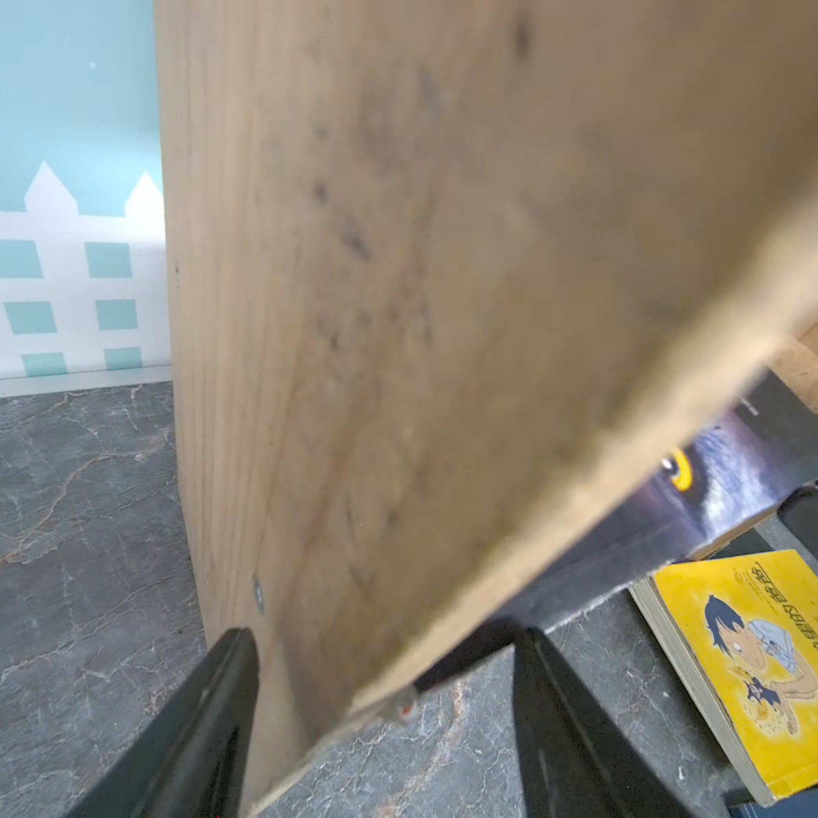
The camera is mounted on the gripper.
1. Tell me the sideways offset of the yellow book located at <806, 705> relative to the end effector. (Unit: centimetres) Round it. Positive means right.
32
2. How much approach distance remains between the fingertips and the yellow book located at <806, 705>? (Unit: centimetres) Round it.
14
